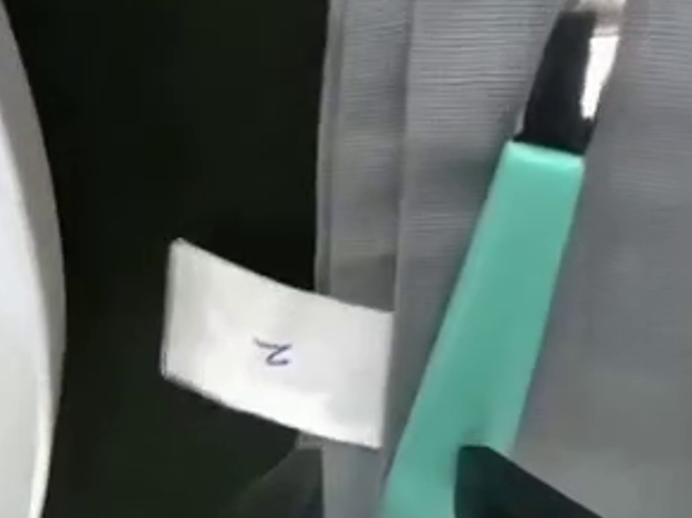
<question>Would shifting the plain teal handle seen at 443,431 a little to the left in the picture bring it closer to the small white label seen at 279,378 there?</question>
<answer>yes</answer>
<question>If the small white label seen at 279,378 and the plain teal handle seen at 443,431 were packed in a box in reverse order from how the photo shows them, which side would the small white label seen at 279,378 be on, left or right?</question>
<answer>right</answer>
